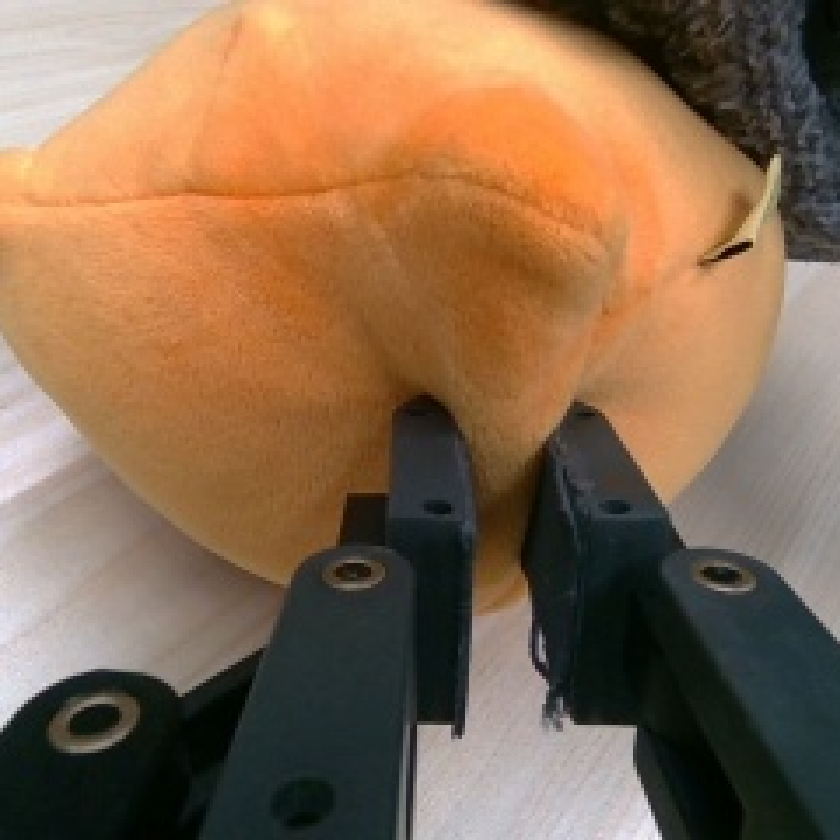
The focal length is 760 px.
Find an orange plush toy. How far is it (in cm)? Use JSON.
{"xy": [351, 278], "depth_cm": 9.4}
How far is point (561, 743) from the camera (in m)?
0.156
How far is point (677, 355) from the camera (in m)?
0.111
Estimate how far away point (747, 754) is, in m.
0.054
